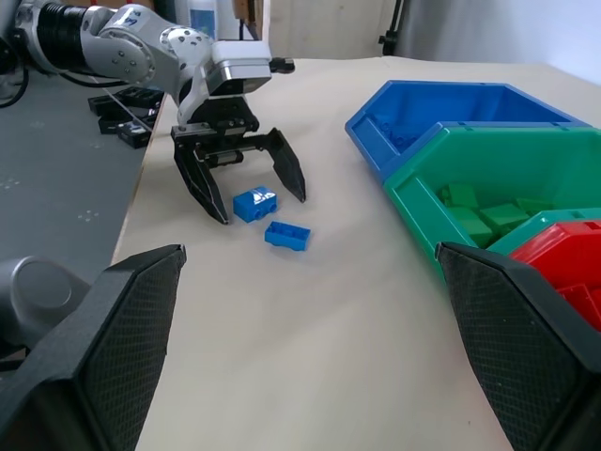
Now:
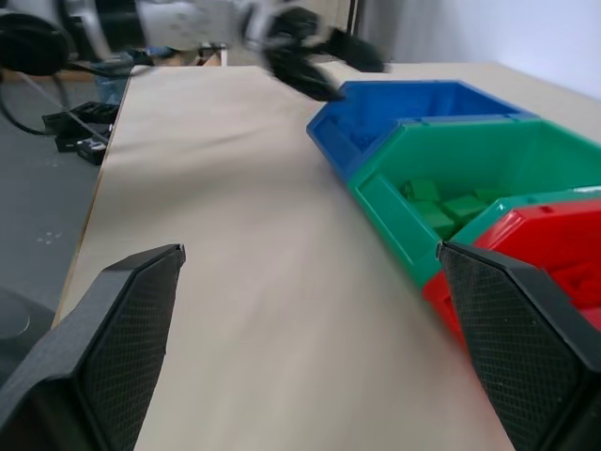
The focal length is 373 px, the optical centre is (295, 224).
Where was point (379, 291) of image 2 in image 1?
[410, 294]
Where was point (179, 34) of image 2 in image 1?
moved
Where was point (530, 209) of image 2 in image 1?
[574, 225]
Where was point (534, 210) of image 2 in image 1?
[579, 226]
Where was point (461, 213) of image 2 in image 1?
[500, 222]
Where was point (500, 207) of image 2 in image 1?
[543, 219]
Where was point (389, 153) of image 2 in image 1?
[429, 156]
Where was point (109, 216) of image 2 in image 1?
[151, 201]
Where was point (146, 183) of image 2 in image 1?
hidden
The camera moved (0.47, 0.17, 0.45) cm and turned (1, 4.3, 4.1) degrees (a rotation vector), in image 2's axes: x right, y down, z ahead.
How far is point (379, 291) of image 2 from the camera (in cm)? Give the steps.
In image 1: (410, 294)
Lens distortion: small
Corrected for the turn = (410, 294) rotated by (-1, -4.3, -4.1) degrees = (385, 292)
Parallax in x = 385 - 379 = 6 px, too small to triangulate
Estimated depth ≈ 23.9 cm
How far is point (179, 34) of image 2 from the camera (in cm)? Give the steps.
In image 1: it moved, so can't triangulate
Estimated depth ≈ 32.6 cm
